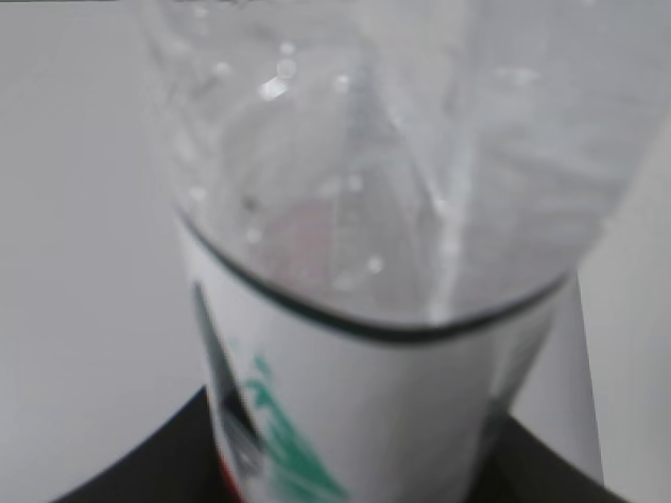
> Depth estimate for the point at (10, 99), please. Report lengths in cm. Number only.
37.0
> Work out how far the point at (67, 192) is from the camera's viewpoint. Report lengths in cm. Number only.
35.8
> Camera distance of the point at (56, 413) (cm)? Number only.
32.7
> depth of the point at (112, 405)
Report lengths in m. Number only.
0.329
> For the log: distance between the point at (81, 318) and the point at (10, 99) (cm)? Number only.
16.8
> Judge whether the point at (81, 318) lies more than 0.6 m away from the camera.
nope
